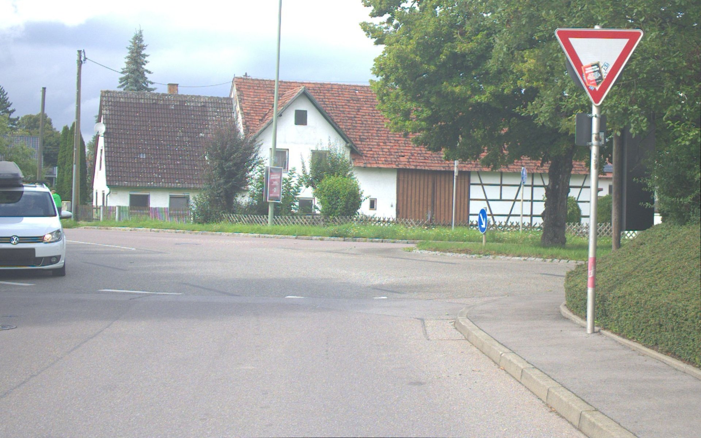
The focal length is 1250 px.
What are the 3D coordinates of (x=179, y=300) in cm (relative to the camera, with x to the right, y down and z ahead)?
(-236, 119, 1749)

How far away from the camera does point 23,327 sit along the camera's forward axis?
14.1 m

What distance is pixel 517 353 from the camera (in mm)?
11205

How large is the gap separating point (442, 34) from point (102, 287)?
12.6 meters

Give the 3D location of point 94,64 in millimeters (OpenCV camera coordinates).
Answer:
(-12182, -7173, 60024)

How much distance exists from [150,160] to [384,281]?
4638cm

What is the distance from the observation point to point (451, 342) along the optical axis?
1297cm

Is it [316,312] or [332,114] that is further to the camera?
[332,114]

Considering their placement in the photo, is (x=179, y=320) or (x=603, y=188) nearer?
(x=179, y=320)

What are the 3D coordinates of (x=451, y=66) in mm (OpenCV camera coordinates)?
(2413, -3455, 29348)

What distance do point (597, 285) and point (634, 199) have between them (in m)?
2.57

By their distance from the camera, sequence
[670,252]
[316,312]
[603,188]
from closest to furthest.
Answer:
1. [670,252]
2. [316,312]
3. [603,188]

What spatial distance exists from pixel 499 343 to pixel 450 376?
1.58 m

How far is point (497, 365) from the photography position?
36.9 feet

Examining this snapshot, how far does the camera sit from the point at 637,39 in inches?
475

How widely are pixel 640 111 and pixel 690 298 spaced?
151 inches

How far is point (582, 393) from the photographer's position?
892cm

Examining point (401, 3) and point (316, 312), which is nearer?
point (316, 312)

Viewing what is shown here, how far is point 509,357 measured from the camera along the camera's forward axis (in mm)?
11224

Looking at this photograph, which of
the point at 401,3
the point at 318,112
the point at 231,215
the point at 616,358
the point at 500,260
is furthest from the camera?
the point at 318,112

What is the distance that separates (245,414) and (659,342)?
13.5 feet

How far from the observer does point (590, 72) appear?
12.2 meters

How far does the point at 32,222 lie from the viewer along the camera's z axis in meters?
21.9
